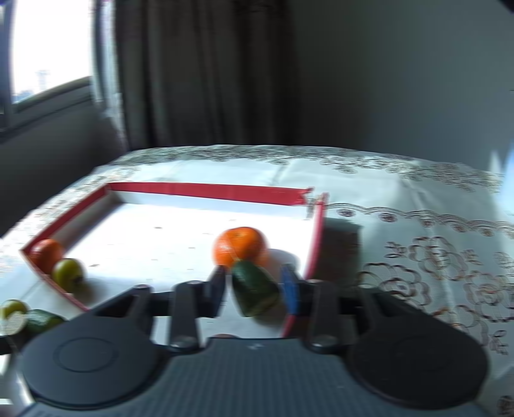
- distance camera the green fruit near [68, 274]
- 16.8 centimetres
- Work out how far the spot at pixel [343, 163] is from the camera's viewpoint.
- 39.6 centimetres
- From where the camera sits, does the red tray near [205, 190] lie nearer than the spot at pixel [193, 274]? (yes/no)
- no
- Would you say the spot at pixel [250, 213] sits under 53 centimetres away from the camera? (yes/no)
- yes
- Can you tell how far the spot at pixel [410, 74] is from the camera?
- 69.9 centimetres
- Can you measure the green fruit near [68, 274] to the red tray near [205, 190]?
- 18.0 centimetres
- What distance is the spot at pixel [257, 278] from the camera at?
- 14.4 centimetres
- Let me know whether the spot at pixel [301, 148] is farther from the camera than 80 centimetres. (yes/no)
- no
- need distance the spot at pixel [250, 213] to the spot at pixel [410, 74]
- 95.3 centimetres
